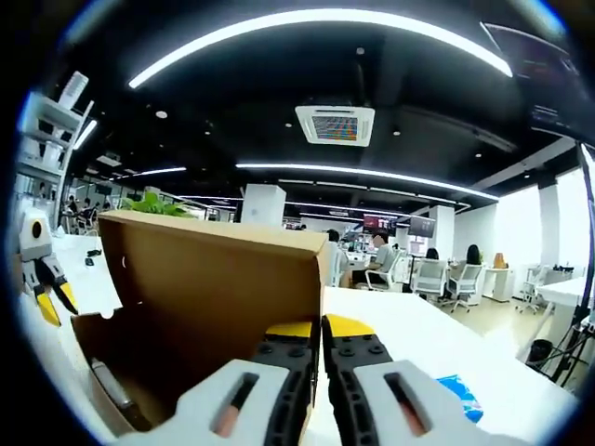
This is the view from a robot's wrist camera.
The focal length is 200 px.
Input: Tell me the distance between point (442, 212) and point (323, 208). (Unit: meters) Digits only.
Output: 3.43
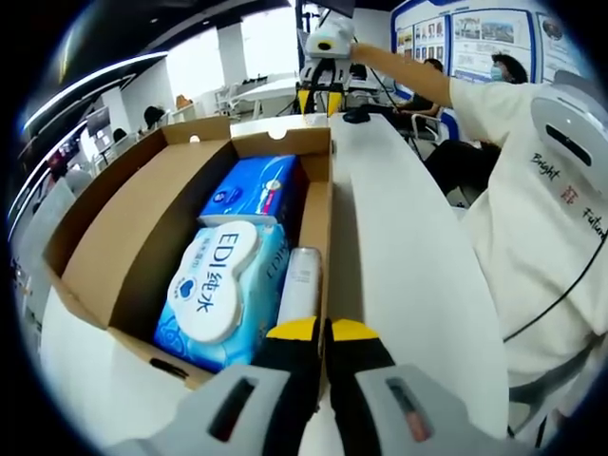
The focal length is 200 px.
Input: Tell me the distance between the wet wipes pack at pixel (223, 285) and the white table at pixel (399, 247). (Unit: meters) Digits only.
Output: 0.19
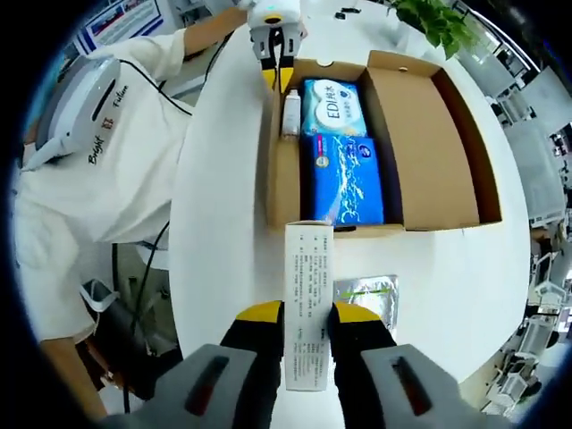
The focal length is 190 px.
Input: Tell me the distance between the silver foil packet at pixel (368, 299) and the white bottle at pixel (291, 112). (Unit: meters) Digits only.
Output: 0.33
